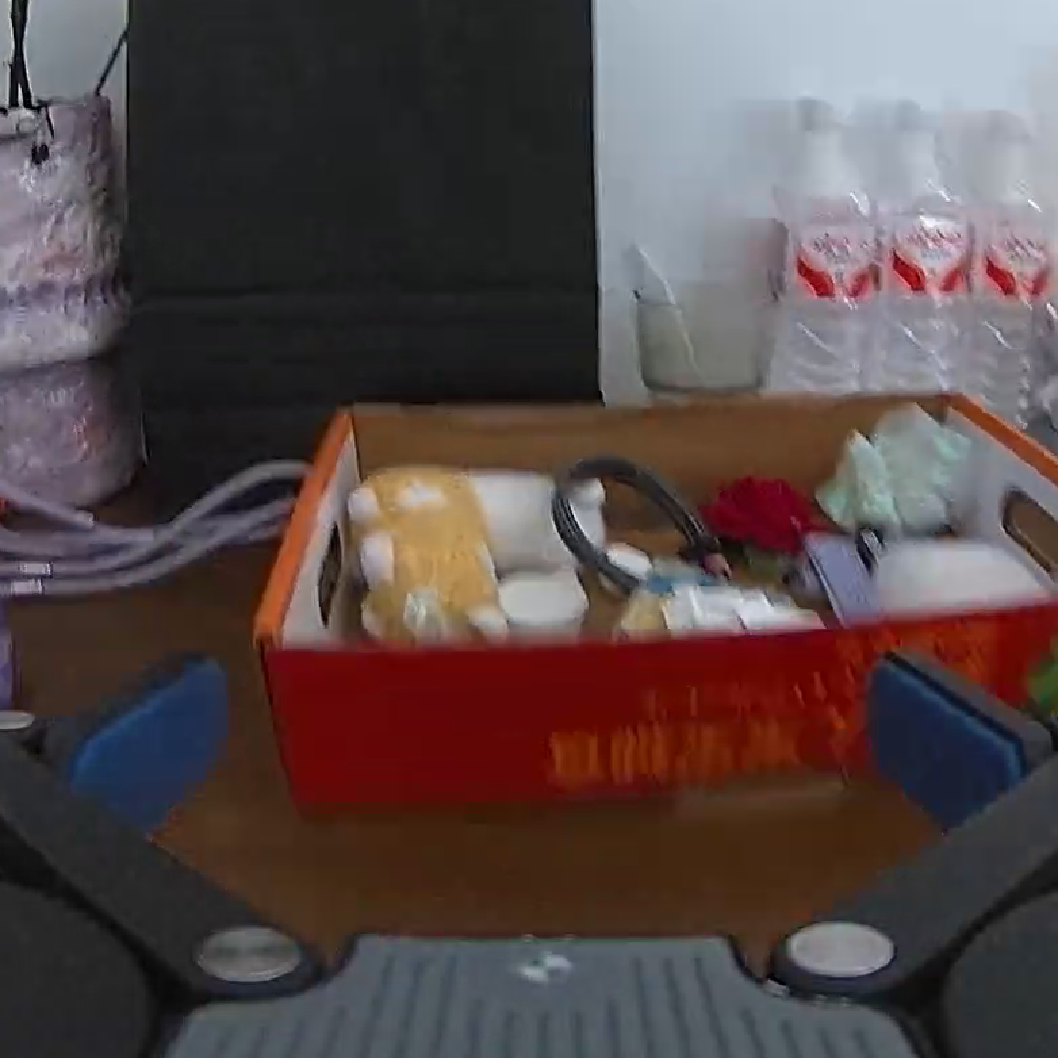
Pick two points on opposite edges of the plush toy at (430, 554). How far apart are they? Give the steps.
True size ≈ 5.6 cm
Edges: (358, 563), (489, 547)
Apparent size = sqrt((489 - 358)^2 + (563 - 547)^2) = 132 px
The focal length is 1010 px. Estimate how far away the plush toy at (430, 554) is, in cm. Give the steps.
Distance from the camera = focal length * true size / apparent size = 1010 * 5.6 / 132 = 42.8 cm
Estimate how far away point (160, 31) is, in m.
0.479
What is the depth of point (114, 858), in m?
0.068
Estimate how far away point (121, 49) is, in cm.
55.8
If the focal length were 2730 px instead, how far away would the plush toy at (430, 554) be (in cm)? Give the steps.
Distance from the camera = focal length * true size / apparent size = 2730 * 5.6 / 132 = 115.8 cm
